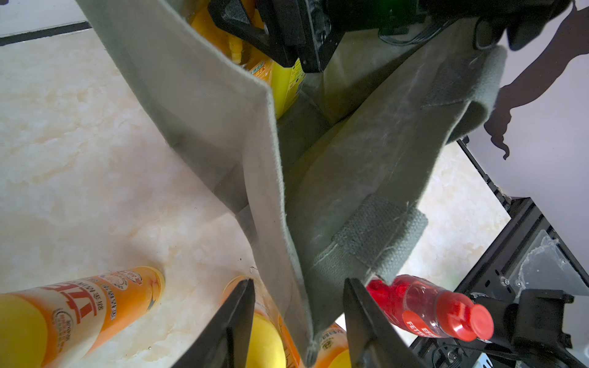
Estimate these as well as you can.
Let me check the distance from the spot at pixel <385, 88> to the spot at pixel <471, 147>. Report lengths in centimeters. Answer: 55.1 cm
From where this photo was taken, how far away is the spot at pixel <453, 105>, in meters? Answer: 0.123 m
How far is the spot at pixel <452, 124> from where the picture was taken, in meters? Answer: 0.118 m
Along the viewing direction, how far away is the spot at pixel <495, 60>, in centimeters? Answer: 12.0 cm
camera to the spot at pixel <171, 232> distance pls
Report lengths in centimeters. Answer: 29.6 cm
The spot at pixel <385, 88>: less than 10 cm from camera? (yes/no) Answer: no
